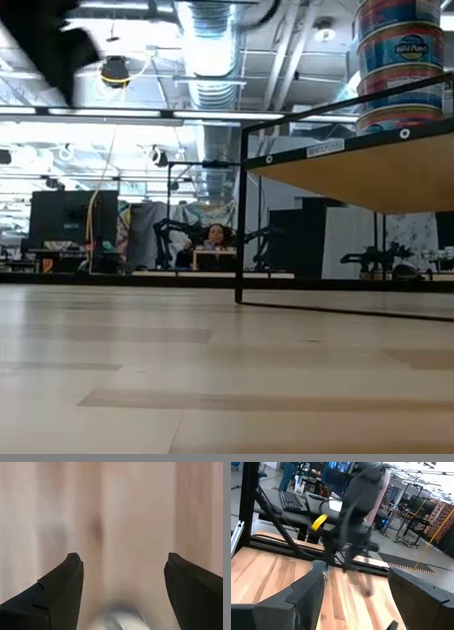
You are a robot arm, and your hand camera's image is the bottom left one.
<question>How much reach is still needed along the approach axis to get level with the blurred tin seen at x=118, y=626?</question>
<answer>about 4.8 inches</answer>
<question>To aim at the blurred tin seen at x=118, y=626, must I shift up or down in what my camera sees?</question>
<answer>down</answer>
